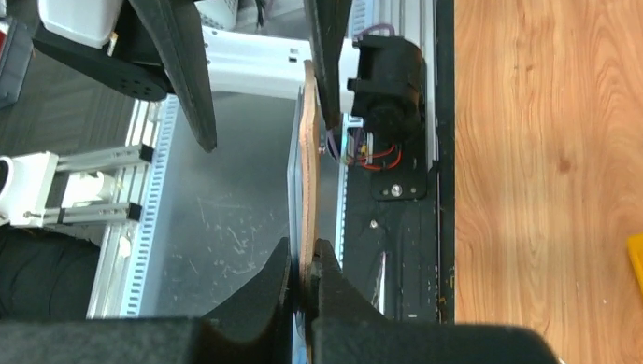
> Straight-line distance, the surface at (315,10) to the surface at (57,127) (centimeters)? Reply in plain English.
The estimated distance from the surface at (57,127) to the surface at (315,10) is 297.3 centimeters.
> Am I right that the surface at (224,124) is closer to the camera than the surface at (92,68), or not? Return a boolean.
false
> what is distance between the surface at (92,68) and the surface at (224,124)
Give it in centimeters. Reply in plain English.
A string stretched from the surface at (92,68) to the surface at (224,124) would measure 29.3 centimeters.
